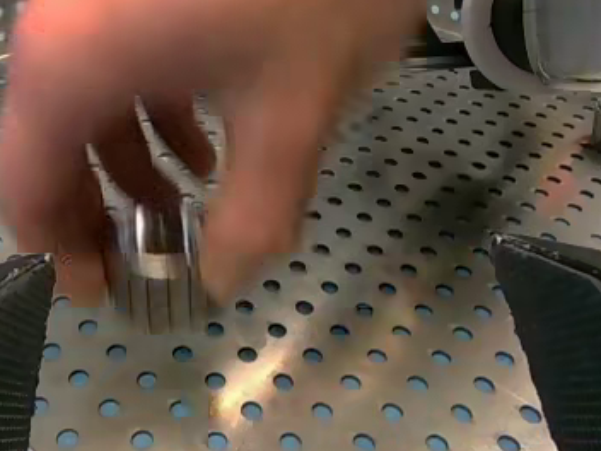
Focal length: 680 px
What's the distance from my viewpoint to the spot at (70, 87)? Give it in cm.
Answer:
12.5
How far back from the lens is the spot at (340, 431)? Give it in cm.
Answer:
20.3
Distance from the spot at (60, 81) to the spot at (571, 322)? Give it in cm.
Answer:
9.6
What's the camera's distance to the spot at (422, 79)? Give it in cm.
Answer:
40.1
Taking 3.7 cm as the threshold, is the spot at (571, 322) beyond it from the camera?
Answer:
Yes.
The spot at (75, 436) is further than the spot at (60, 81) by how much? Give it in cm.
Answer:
6.3
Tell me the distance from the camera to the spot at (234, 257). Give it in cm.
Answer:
15.2
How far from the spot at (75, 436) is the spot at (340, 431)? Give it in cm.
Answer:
7.6
